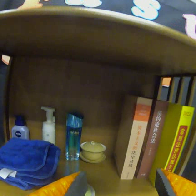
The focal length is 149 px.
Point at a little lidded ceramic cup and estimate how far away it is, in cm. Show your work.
Position in the image: (93, 151)
Edges: (80, 151), (104, 152)
Size in pixels = sqrt((104 - 80)**2 + (152 - 151)**2) = 24 px
True size ~ 7.9 cm
Depth = focal length * true size / size in pixels = 149 * 7.9 / 24 = 49.0 cm
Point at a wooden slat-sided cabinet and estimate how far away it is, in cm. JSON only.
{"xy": [79, 36], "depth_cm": 22.0}
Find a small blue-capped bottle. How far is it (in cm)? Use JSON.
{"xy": [20, 128], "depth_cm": 42.0}
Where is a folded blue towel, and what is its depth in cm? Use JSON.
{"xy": [23, 163], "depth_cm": 28.5}
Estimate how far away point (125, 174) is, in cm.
40.4
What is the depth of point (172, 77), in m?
0.45
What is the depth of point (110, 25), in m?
0.17
